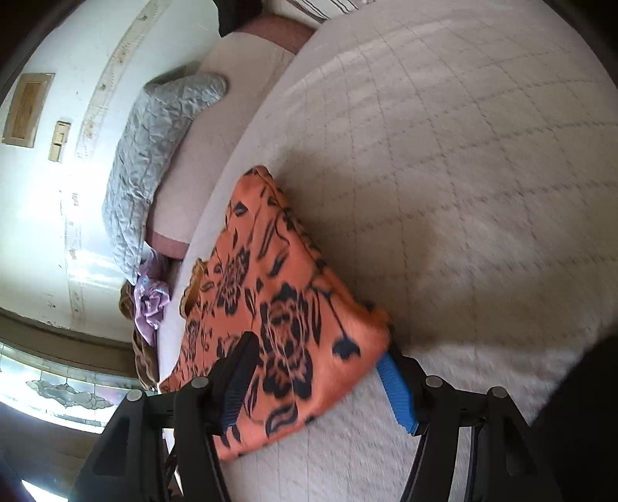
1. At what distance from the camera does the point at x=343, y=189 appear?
Approximately 152 mm
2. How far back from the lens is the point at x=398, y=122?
Approximately 123 mm
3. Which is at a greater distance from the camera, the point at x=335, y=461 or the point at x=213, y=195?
The point at x=213, y=195
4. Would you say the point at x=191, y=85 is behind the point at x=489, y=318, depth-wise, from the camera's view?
Yes
